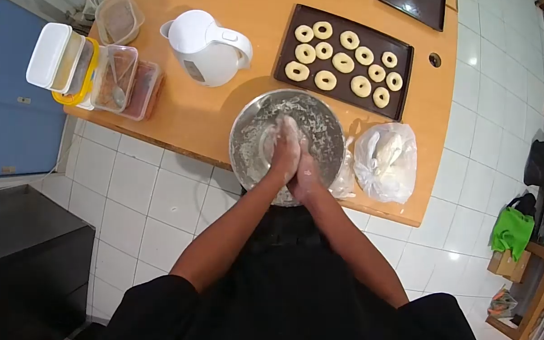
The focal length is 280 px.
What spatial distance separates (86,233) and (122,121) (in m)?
1.142

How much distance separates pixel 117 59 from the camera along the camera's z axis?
0.600m

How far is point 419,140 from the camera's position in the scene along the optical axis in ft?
2.353

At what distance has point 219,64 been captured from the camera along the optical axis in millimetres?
661

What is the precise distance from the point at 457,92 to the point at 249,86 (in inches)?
57.06

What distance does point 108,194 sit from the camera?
4.833ft

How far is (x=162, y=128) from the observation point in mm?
732

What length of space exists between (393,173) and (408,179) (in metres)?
0.045

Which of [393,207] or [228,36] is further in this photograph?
[393,207]

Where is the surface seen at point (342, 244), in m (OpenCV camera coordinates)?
(0.124, 0.130, 0.462)

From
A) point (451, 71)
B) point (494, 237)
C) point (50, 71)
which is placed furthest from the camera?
point (494, 237)

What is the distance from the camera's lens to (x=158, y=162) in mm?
1440

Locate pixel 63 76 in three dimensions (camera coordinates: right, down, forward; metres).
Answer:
(-0.475, -0.207, 0.475)

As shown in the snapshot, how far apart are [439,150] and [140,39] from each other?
3.179ft

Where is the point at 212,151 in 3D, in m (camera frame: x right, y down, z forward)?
(-0.158, -0.048, 0.733)

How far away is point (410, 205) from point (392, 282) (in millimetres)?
393

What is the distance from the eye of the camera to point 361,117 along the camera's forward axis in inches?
28.10

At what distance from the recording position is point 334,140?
2.153 ft

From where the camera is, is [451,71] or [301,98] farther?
[451,71]

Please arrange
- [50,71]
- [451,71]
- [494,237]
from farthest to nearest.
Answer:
[494,237] > [451,71] > [50,71]

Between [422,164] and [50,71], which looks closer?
[50,71]

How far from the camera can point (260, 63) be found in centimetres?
71.0

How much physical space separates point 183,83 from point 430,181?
2.518ft
